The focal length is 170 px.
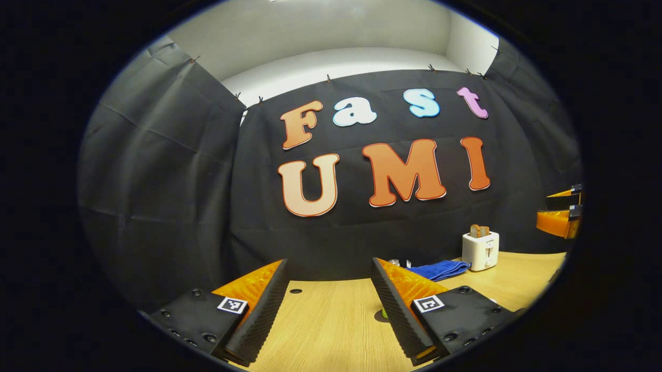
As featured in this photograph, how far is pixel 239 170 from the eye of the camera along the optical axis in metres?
0.895

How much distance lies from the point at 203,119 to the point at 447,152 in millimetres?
1336

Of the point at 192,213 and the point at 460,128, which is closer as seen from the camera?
the point at 192,213

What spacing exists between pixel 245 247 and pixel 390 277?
89.5 cm

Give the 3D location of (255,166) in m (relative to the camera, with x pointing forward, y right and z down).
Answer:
(0.905, -0.434, -0.128)

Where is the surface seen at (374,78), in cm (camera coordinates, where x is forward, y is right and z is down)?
(92.2, 30.3, -84.8)

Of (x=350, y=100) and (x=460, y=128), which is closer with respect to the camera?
(x=460, y=128)

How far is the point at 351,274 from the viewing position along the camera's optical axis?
699 mm

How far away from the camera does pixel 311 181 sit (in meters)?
0.813

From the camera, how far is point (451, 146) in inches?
26.50

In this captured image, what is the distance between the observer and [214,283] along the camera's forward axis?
0.526 meters

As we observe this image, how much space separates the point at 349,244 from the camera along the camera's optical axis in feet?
2.334

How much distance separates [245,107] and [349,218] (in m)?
1.343

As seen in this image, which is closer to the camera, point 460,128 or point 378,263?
point 378,263

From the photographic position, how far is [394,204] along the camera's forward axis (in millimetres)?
696

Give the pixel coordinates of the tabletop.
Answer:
(328, 333)

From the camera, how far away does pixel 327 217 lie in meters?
0.747

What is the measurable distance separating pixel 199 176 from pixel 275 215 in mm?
461
